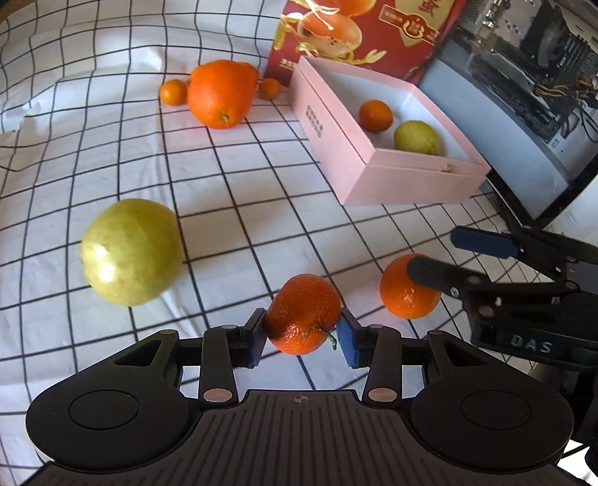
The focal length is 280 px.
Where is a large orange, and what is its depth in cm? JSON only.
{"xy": [302, 316], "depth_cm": 12.1}
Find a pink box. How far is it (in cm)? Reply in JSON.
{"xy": [364, 169], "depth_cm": 21.6}
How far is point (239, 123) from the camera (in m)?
0.284
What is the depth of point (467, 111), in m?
0.355
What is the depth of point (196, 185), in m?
0.221
